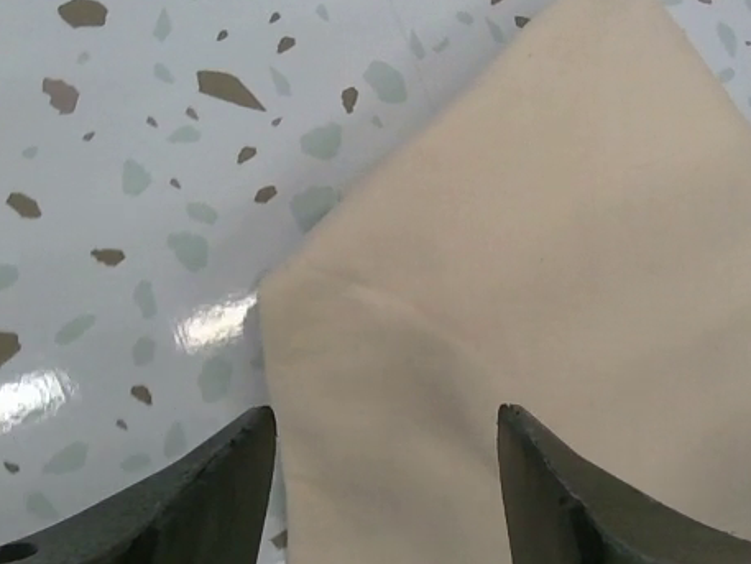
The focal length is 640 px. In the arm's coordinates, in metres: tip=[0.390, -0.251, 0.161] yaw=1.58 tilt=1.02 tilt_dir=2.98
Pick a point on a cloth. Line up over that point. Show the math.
Cloth: pixel (589, 250)
Spot straight below the gripper: (319, 411)
Offset right in the image ≈ 0.101 m
Offset up in the image ≈ 0.065 m
Image right, in the arm's axes = (cos(yaw), sin(yaw)) = (cos(1.58), sin(1.58)) = (-0.009, 1.000)
Image up, in the arm's axes = (-sin(yaw), cos(yaw)) = (-1.000, -0.009)
Move = offset right × image right + offset up × image up = 0.101 × (-0.009, 1.000) + 0.065 × (-1.000, -0.009) = (-0.066, 0.100) m
New position = tip + move = (0.390, -0.251) + (-0.066, 0.100) = (0.324, -0.151) m
Distance to move = √((-0.066)² + 0.100²) = 0.120 m
Lined up to begin with (within 0.02 m)? 0.120 ≥ 0.02, so no
